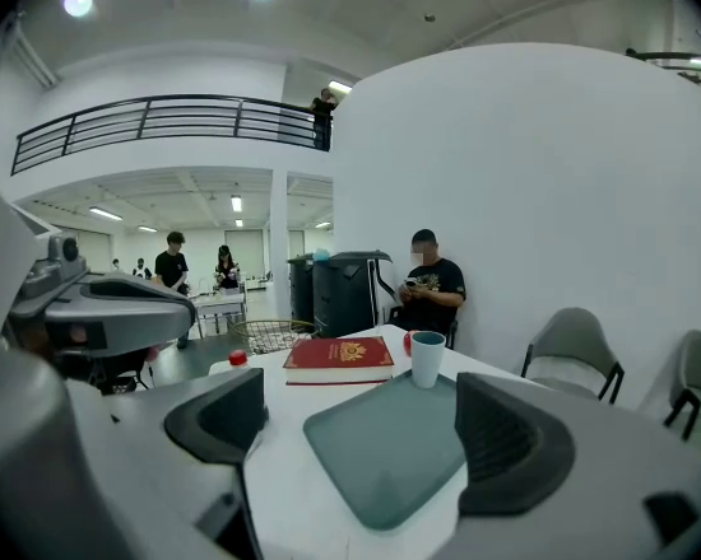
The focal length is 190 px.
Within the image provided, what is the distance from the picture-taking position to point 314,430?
296mm

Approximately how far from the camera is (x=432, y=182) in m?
1.405

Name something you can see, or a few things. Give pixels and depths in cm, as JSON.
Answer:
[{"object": "cup", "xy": [427, 357], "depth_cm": 38.0}, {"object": "teal tray", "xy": [389, 456], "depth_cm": 23.6}]

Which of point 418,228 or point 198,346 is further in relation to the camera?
point 198,346

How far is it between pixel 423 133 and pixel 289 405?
6.646 ft

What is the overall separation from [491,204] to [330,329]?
1.466 m

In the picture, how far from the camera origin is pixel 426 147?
54.98 inches

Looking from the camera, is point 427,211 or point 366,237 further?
point 366,237

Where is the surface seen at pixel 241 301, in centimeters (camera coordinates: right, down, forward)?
(-155.9, 29.9, 254.8)

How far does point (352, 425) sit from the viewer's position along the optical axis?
30.6 centimetres

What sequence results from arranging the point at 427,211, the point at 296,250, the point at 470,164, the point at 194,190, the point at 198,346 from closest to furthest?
1. the point at 470,164
2. the point at 427,211
3. the point at 198,346
4. the point at 194,190
5. the point at 296,250

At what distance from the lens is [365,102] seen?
2.047m

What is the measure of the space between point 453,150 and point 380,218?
3.242 feet

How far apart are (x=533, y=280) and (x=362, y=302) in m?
1.190

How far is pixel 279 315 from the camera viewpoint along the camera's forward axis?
284.4 cm

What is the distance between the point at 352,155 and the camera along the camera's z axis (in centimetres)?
241.0

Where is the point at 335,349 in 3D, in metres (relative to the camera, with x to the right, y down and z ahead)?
(-0.041, 0.195, 0.521)

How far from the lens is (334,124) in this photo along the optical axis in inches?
110.17
